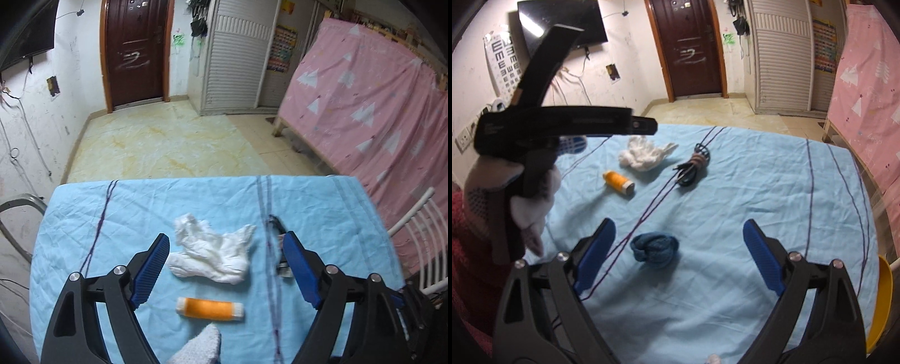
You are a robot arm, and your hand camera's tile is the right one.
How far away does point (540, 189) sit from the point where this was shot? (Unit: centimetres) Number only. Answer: 11.4
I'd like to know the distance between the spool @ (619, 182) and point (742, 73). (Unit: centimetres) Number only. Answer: 253.7
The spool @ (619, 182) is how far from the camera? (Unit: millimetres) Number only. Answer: 213
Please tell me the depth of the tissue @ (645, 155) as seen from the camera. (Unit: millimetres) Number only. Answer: 239
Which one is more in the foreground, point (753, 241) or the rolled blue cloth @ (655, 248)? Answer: point (753, 241)
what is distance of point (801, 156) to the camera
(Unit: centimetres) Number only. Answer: 19.9
